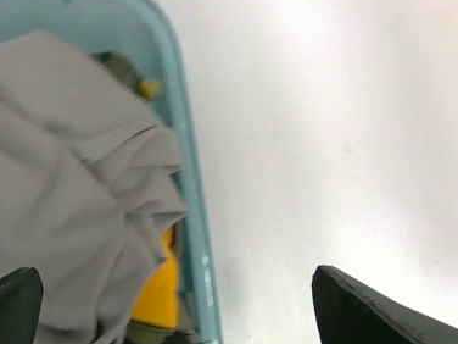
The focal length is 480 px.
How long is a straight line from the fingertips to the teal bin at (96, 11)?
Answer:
about 11.1 inches
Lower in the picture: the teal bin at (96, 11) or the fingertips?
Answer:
the fingertips
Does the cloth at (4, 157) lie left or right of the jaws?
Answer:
left
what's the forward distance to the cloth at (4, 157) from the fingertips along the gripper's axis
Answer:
about 4.4 inches
